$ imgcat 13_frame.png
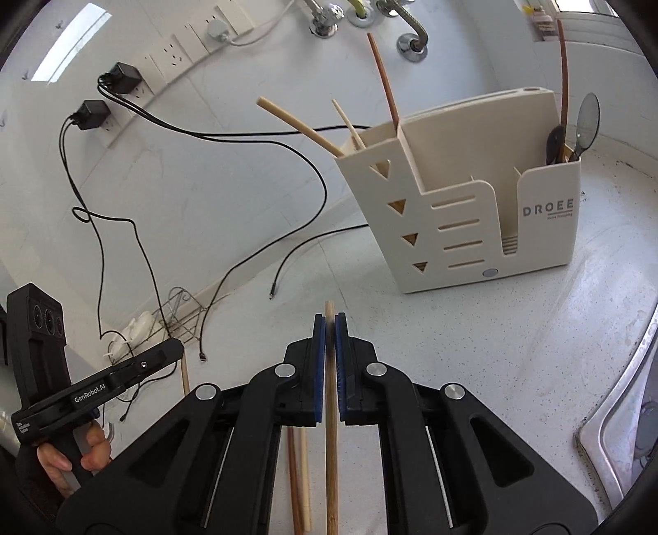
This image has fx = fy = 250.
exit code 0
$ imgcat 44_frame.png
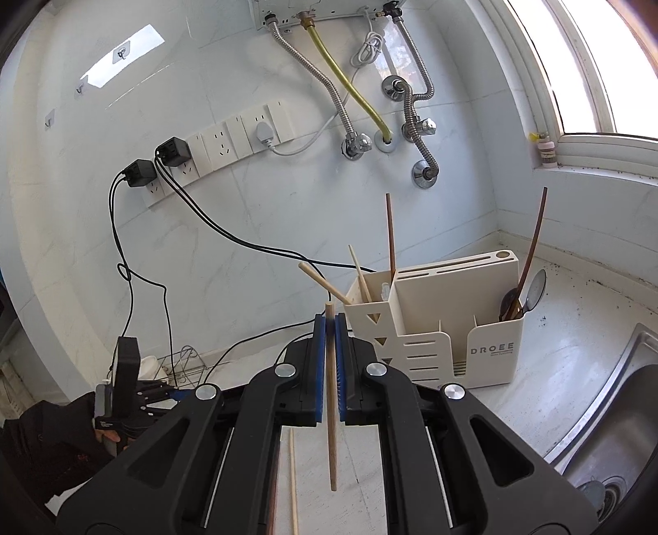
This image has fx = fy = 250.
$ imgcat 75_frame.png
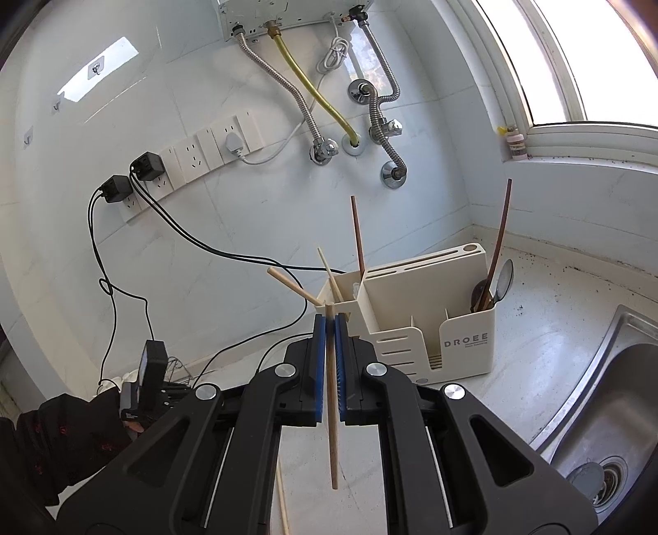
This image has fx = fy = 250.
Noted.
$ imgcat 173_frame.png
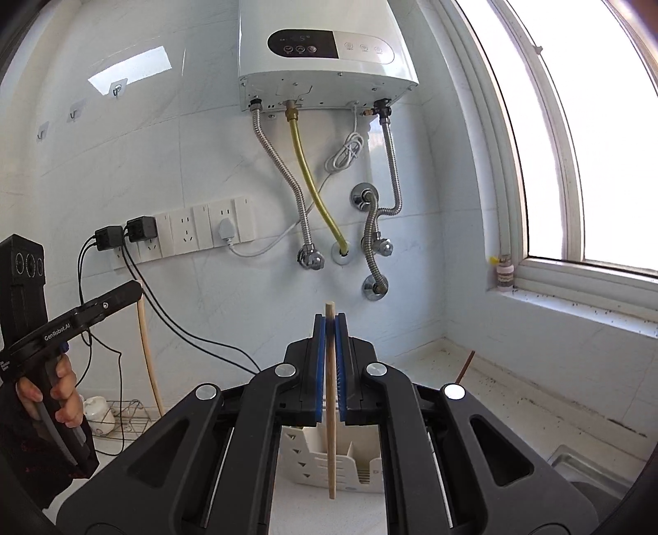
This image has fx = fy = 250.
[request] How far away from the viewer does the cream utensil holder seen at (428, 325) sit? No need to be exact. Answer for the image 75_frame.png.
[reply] 31cm
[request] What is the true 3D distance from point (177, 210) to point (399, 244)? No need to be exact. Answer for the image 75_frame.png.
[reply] 50cm
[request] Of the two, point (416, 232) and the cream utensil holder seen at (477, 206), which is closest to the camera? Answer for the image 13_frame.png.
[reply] The cream utensil holder seen at (477, 206)
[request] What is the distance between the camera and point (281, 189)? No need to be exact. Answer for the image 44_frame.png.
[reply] 48cm
